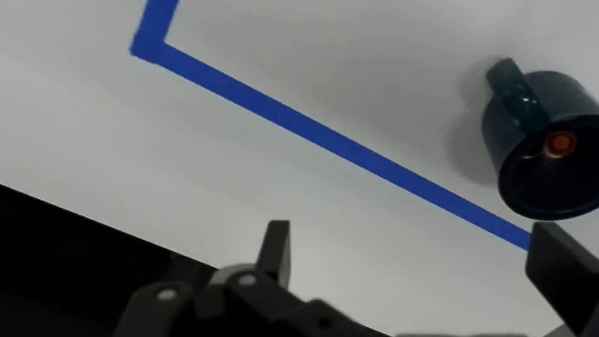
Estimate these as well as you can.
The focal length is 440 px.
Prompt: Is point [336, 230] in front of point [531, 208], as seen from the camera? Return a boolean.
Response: false

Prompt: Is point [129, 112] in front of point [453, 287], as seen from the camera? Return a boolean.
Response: true

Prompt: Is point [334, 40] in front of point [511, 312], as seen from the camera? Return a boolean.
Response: true

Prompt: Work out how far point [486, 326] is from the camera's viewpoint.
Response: 60.5 cm

